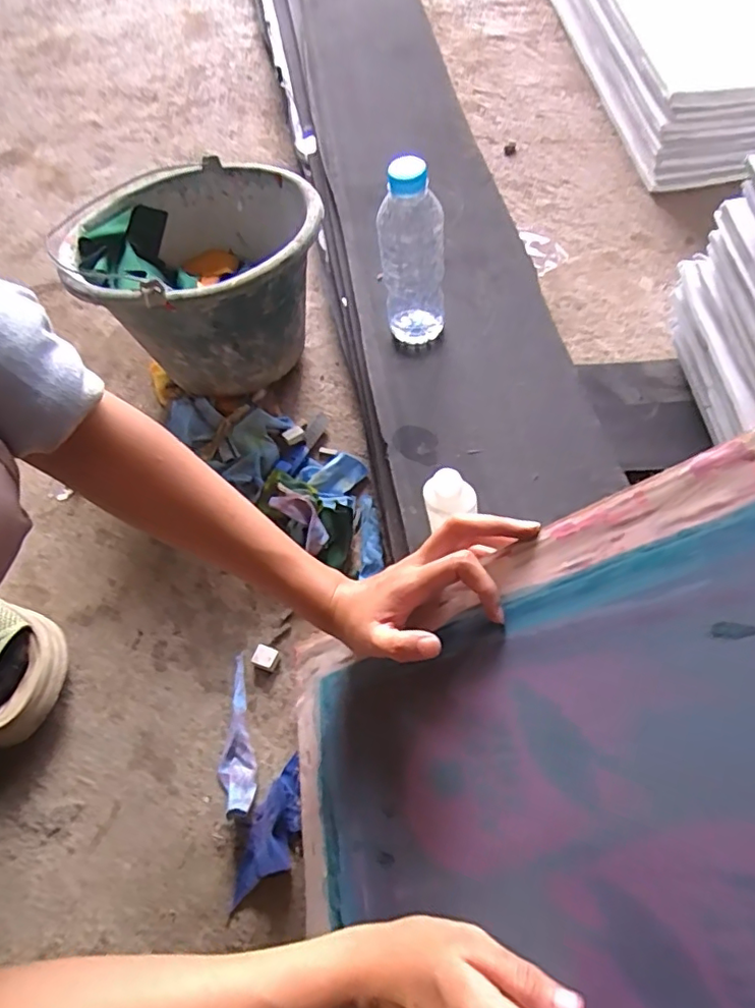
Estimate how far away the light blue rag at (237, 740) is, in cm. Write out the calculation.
Endpoints: (237, 656), (245, 816)
Actual size ≈ 13.3 cm
Size in the image = √((245 − 237)² + (816 − 656)²) = 160 px
Focal length ≈ 570 px
Depth = focal length × actual size / size in the image = 570 × 13.3 / 160 = 47.4 cm
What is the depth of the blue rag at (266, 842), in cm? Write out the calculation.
Endpoints: (296, 754), (231, 911)
Actual size ≈ 13.1 cm
Size in the image = √((296 − 231)² + (911 − 754)²) = 170 px
Depth = focal length × actual size / size in the image = 570 × 13.1 / 170 = 43.9 cm
